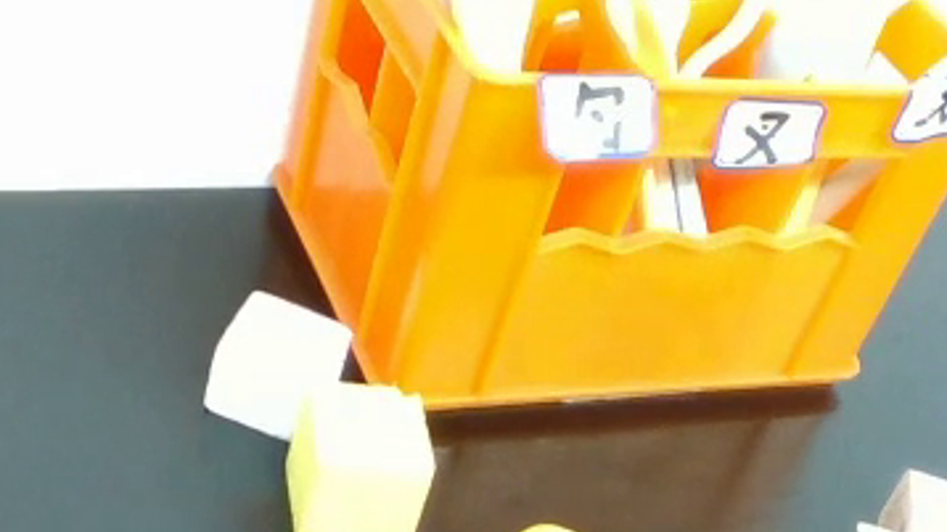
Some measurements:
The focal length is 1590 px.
### Need depth of the small white block located at (279, 355) from the camera.
(a) 53.3 cm (b) 100.6 cm (c) 190.0 cm
a

### Tell me the width of the small white block located at (279, 355) in the real world.
(a) 6.6 cm (b) 3.6 cm (c) 12.1 cm
b

### Quick check: how far is the yellow cube located at (361, 456) from the small white block located at (279, 355)?
(a) 6.5 cm (b) 1.7 cm (c) 3.3 cm
a

